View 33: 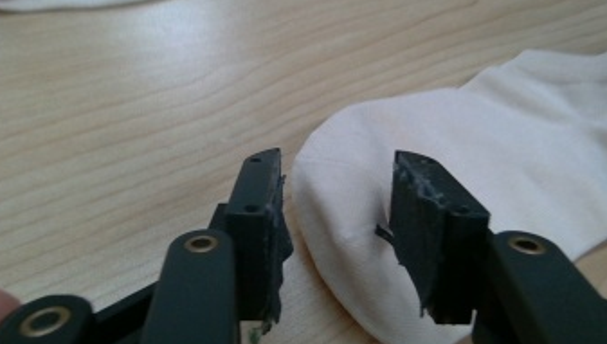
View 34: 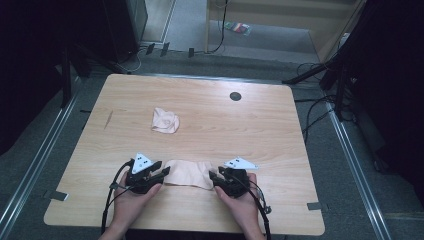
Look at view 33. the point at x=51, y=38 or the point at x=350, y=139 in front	the point at x=350, y=139
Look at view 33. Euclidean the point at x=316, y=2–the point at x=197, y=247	166mm
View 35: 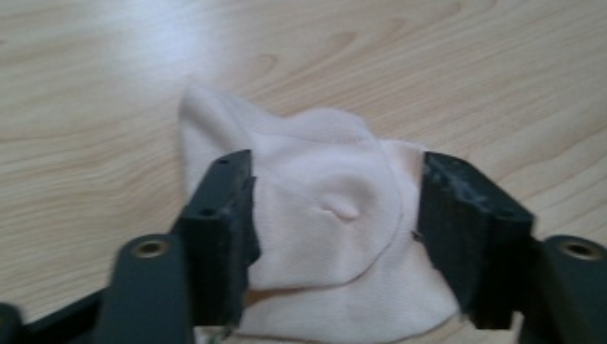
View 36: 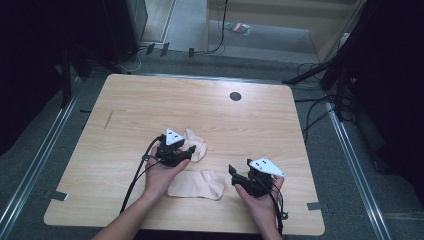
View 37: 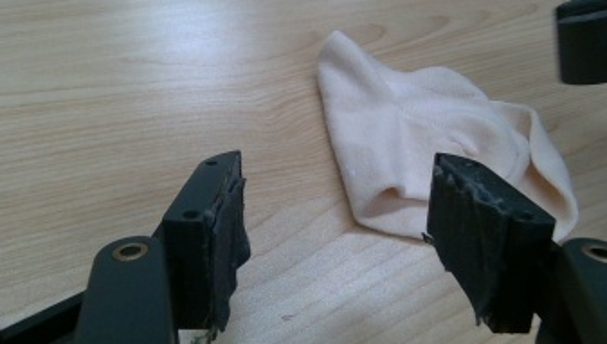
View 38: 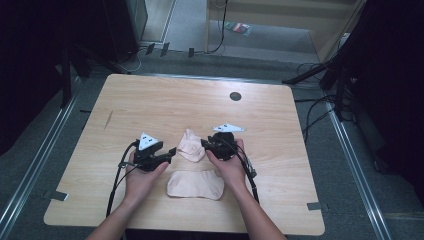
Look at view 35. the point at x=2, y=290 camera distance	121mm
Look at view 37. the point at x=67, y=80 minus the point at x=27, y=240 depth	42mm
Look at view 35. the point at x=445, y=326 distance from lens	132mm
